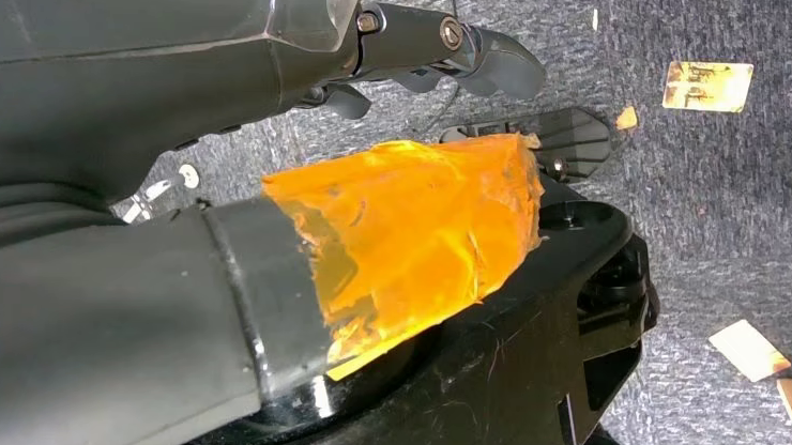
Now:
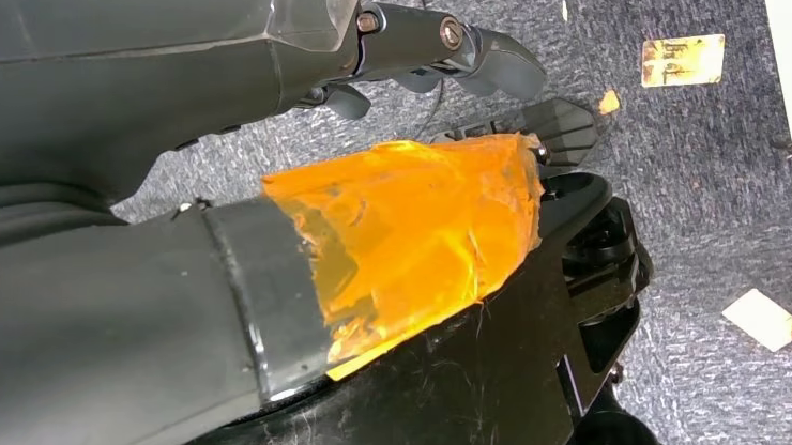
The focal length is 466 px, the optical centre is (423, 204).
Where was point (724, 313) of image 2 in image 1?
[710, 340]
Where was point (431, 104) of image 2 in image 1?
[447, 96]
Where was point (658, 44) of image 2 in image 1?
[685, 66]
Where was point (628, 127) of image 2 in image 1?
[643, 146]
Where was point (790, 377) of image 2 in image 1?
[765, 407]
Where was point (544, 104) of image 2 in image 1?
[561, 112]
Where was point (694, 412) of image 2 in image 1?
[666, 429]
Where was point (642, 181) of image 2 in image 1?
[649, 200]
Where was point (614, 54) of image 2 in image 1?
[639, 70]
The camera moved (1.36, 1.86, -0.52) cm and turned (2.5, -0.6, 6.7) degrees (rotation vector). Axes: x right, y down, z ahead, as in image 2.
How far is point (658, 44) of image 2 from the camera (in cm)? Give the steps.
In image 1: (685, 66)
Lens distortion: small
Without the rotation = (685, 66) rotated by (-2.5, 0.6, -6.7) degrees = (671, 58)
Shift in y = 58 - 44 = 14 px
Pixels from centre = 58 - 204 = -146 px
Depth = (focal length · move down - pixels from centre · move ahead) / shift = (466 · 1.86 - (-146) · (-0.52)) / 14 = (866.76 - 75.92) / 14 = 790.84 / 14 = 56.5 cm
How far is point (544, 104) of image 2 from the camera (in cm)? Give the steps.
In image 1: (561, 112)
Lens distortion: small
Without the rotation = (561, 112) rotated by (-2.5, 0.6, -6.7) degrees = (555, 117)
Shift in y = 117 - 104 = 13 px
Pixels from centre = 117 - 204 = -87 px
Depth = (focal length · move down - pixels from centre · move ahead) / shift = (466 · 1.86 - (-87) · (-0.52)) / 13 = (866.76 - 45.24) / 13 = 821.52 / 13 = 63.2 cm
